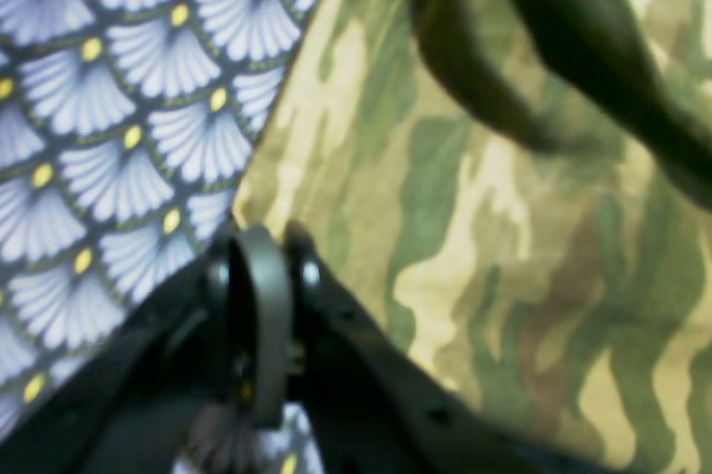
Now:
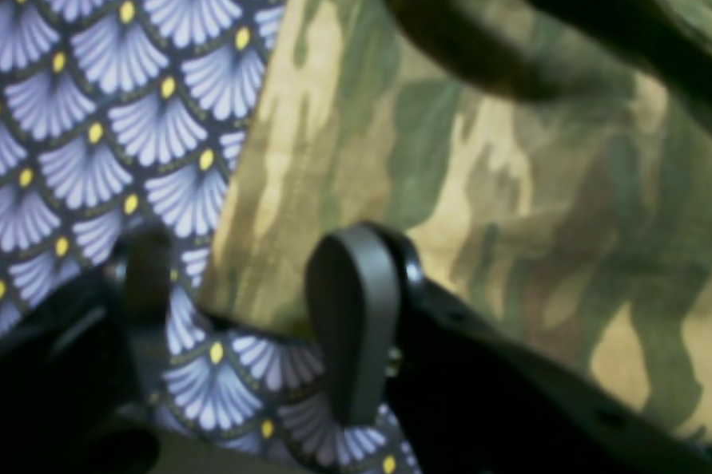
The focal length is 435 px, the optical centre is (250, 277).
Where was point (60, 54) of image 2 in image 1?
out of view
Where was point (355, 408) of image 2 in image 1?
on the gripper
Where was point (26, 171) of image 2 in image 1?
out of view
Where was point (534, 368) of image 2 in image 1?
on the gripper
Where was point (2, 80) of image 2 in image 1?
out of view
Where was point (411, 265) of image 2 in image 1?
moved
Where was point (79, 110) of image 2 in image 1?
out of view
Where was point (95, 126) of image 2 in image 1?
out of view
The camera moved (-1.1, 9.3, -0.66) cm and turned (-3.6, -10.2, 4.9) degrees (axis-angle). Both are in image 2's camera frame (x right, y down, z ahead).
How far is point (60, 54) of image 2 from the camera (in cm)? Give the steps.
Same point in image 1: out of view, so can't triangulate
Depth by eye ≈ 14.7 cm
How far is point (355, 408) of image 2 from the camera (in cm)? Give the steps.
Same point in image 1: it moves with the camera, so can't triangulate
Depth by eye ≈ 9.1 cm
